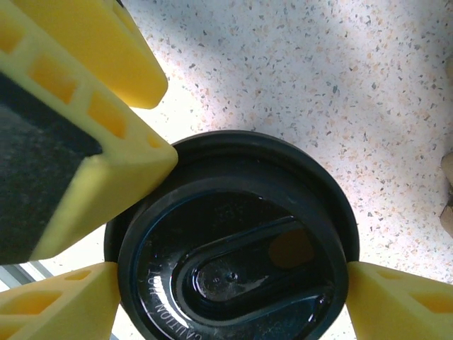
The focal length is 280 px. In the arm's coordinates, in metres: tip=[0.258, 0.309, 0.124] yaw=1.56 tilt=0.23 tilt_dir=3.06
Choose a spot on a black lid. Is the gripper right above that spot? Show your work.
Black lid: at (233, 251)
Spot straight below the gripper: (231, 275)
Offset right in the picture ~ 0.001 m
Offset up in the picture ~ 0.013 m
Picture right, in the arm's axes = (cos(yaw), sin(yaw)) = (cos(1.56), sin(1.56)) = (0.011, 1.000)
Picture up, in the arm's axes = (-sin(yaw), cos(yaw)) = (-1.000, 0.011)
Move = offset right * picture right + offset up * picture up = 0.001 * (0.011, 1.000) + 0.013 * (-1.000, 0.011) = (-0.013, 0.001) m
New position = tip + move = (0.258, 0.309) + (-0.013, 0.001) = (0.245, 0.310) m
Length of the move = sqrt((-0.013)**2 + 0.001**2) = 0.013 m
Lined up (within 0.02 m)? 0.013 < 0.02, so yes
